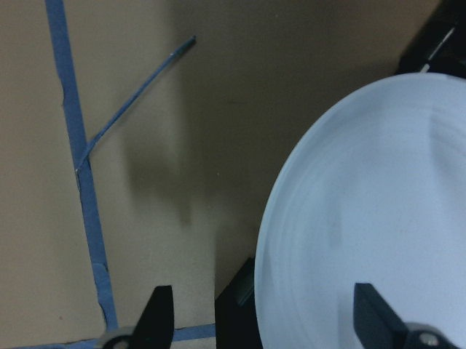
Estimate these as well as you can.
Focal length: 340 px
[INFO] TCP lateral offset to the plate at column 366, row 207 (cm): right by 6.5
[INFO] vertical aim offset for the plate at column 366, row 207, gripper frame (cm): up by 3.4
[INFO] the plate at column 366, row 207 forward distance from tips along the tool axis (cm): 4.3
